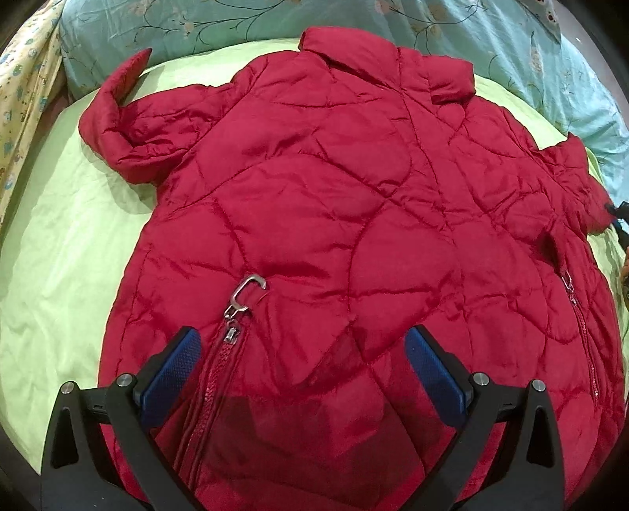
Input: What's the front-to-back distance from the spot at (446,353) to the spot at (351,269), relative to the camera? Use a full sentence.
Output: Along the viewing axis, the spot at (351,269) lies beyond the spot at (446,353) by 0.052 m.
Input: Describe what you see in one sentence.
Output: A red quilted jacket is spread out on pale green fabric, with patterned cloths behind it and my two dark gripper fingers with blue pads in front.
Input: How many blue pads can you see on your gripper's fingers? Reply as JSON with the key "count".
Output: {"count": 2}
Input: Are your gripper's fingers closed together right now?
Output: No, they're apart.
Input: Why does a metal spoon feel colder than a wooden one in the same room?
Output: Metal conducts heat away from your hand faster than wood does.
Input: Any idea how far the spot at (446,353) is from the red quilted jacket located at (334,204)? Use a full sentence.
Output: The distance from the spot at (446,353) to the red quilted jacket located at (334,204) is 0.104 m.
